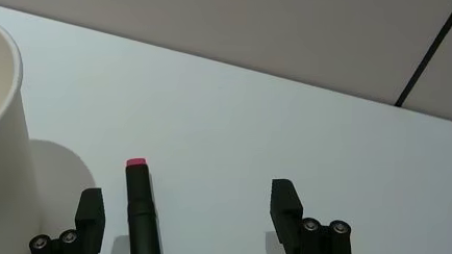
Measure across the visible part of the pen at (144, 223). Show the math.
True span: about 1.6 cm
Edge pixels: (128, 225), (157, 222)
Span in pixels = sqrt((157 - 128)^2 + (225 - 222)^2) = 29 px
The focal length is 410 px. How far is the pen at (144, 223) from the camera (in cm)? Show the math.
Distance from the camera = focal length * true span / span in pixels = 410 * 1.6 / 29 = 22.6 cm
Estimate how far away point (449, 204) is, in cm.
25.5
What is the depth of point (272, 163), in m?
0.270
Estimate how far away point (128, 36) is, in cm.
35.3
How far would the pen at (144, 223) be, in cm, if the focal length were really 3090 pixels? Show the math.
Distance from the camera = focal length * true span / span in pixels = 3090 * 1.6 / 29 = 170.5 cm
